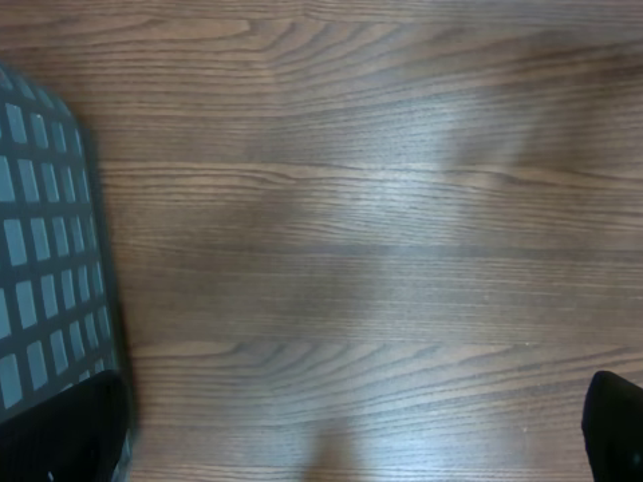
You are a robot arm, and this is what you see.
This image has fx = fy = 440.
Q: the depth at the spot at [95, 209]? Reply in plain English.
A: The camera is separated from the spot at [95, 209] by 37.9 cm.
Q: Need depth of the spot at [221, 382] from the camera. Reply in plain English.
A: The camera is separated from the spot at [221, 382] by 41.0 cm.
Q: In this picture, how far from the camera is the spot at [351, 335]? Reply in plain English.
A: The camera sees the spot at [351, 335] at a depth of 39.9 cm.
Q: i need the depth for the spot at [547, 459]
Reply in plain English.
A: Along the camera's viewing axis, the spot at [547, 459] is 39.7 cm out.
